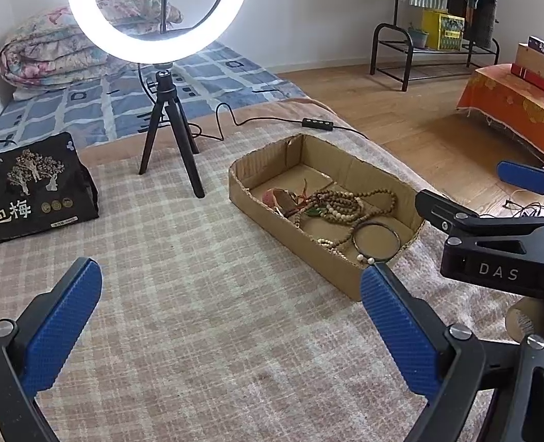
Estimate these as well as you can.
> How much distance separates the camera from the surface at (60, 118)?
732mm
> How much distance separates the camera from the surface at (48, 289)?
341mm
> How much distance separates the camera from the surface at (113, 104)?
802mm
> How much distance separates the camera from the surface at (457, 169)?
1146mm
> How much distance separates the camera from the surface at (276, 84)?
906mm
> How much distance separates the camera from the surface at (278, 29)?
1681mm
